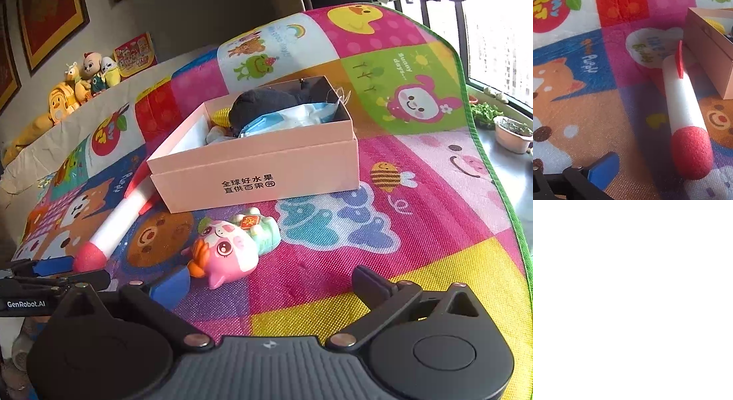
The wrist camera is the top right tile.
The foam rocket near (687, 115) is how far from the camera?
=> 0.158 metres
Please compute the straight-line distance between the foam rocket near (687, 115) and the colourful play mat near (543, 90).
=> 0.194 metres
If I'm looking through this camera, how far away is point (536, 178)?
=> 0.086 metres
what depth is the colourful play mat near (543, 90) at
=> 0.255 metres
Camera distance of point (645, 114)?
=> 0.209 metres
Is point (684, 18) less than 0.7 metres from the camera? Answer yes or no.
=> Yes
